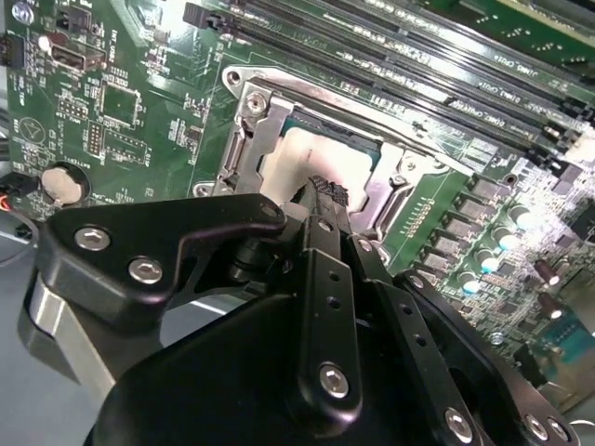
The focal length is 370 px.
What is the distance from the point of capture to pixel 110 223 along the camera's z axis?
75 millimetres

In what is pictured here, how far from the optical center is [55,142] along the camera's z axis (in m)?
0.174

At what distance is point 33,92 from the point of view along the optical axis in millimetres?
163

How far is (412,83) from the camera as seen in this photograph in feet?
0.468

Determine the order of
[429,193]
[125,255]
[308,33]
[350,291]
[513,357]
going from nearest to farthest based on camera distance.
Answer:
[125,255]
[350,291]
[308,33]
[429,193]
[513,357]

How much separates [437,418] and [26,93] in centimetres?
19.8

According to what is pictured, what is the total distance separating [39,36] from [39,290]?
134 mm

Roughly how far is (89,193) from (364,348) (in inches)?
6.42

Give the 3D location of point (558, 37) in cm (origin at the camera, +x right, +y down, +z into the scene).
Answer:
(7.8, -5.5, 10.8)

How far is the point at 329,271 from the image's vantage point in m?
0.093

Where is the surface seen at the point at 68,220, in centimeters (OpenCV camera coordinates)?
(-4.4, 0.0, 7.0)

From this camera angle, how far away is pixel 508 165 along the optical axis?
15.6cm

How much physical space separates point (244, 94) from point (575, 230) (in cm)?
15.8

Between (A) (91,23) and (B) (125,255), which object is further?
(A) (91,23)

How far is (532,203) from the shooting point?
163mm

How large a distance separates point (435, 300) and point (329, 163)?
7.1 centimetres

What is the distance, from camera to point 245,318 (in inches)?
3.01

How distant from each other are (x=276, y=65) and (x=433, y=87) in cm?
6.2

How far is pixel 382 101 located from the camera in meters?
0.147

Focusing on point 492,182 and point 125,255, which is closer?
point 125,255

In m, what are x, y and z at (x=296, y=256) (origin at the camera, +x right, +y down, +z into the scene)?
(0.000, 0.010, 0.104)

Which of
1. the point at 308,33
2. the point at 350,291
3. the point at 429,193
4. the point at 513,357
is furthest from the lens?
the point at 513,357

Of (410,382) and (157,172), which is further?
(157,172)
